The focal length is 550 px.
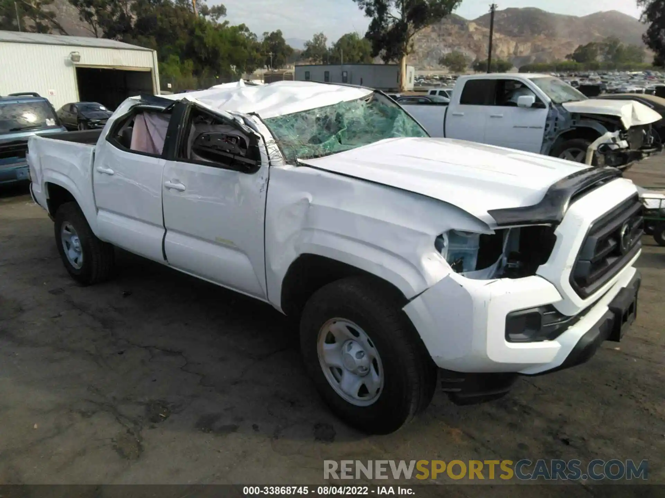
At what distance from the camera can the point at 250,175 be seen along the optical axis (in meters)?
3.35

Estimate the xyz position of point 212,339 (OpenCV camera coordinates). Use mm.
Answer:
(-942, 709, 4285)

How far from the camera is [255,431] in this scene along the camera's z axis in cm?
312

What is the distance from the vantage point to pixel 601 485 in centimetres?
267

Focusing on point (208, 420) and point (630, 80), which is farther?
point (630, 80)

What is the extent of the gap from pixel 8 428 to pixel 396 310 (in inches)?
94.2

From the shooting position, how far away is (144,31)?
216ft

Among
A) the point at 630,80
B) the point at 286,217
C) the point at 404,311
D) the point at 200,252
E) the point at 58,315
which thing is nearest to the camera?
the point at 404,311

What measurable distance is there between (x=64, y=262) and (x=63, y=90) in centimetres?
2552

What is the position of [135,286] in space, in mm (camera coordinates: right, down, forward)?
(-1946, 369, 5422)

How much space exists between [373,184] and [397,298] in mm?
604

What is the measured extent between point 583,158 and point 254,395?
798 centimetres

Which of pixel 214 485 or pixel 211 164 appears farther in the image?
pixel 211 164

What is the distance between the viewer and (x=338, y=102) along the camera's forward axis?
13.5 feet

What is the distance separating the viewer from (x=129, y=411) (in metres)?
3.34

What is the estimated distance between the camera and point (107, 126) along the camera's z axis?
4785 millimetres

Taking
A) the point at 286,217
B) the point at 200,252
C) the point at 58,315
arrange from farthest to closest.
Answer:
the point at 58,315 > the point at 200,252 > the point at 286,217

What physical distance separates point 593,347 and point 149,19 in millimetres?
71943

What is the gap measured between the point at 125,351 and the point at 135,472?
1458 millimetres

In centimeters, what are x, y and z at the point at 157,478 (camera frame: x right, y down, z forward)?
(-89, 116, 277)

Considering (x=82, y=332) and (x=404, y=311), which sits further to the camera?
(x=82, y=332)

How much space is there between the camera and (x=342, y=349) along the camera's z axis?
3021mm

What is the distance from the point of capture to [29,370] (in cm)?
385
